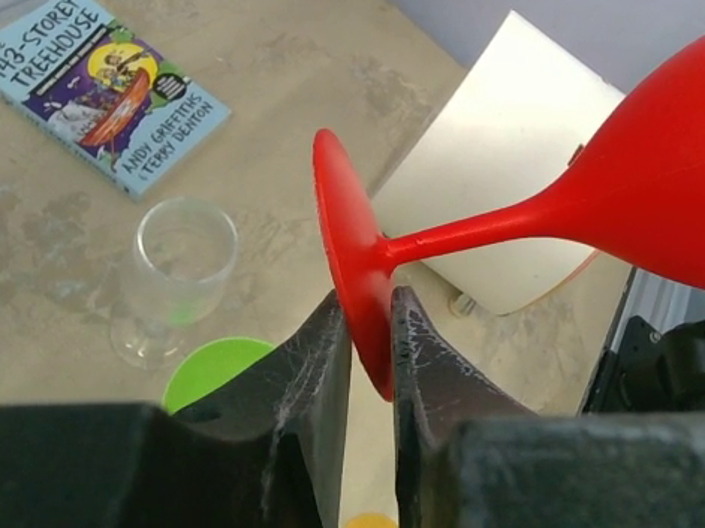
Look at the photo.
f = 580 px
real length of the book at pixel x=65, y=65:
19.6 cm.
